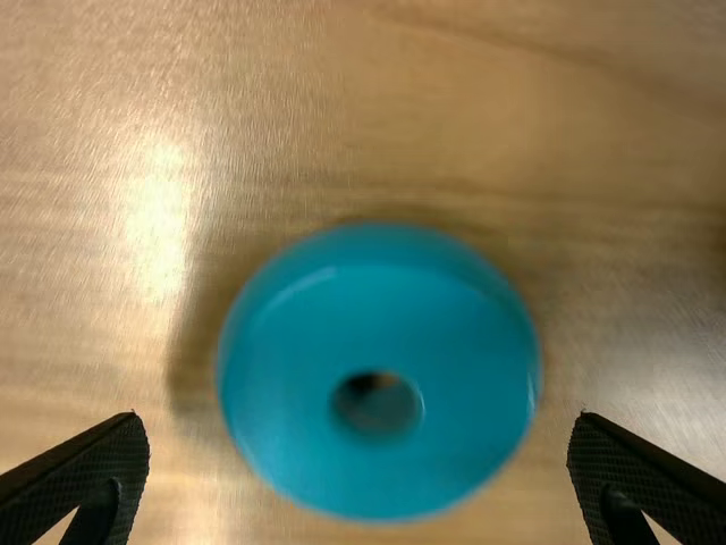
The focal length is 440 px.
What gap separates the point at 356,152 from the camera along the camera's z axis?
0.086m

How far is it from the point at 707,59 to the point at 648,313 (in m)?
0.050

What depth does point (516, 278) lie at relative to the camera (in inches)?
3.69

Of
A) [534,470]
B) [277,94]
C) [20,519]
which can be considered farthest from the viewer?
[534,470]

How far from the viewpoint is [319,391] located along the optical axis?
0.081 metres

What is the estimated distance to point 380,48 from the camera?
7.9 cm

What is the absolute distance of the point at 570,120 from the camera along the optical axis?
8.2 centimetres

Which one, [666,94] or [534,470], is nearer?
[666,94]

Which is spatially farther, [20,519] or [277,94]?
[277,94]

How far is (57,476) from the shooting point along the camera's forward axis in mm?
68

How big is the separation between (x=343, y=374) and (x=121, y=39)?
7.3 cm

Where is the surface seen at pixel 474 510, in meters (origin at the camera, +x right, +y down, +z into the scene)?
(0.032, 0.063, 0.117)

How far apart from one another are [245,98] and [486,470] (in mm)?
85

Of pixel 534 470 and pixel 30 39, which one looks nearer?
pixel 30 39

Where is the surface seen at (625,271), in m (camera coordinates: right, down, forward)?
(0.057, -0.001, 0.092)

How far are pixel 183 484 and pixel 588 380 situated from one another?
0.106 m

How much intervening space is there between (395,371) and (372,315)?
0.46 inches

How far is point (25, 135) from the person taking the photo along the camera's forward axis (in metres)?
0.086

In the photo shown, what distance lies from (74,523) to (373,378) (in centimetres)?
6.2

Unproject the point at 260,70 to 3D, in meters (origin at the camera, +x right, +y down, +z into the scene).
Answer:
(-0.018, -0.038, 0.081)

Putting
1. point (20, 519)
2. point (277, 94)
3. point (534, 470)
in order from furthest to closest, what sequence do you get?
1. point (534, 470)
2. point (277, 94)
3. point (20, 519)

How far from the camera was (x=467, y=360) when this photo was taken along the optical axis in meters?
0.078

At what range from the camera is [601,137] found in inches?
3.28
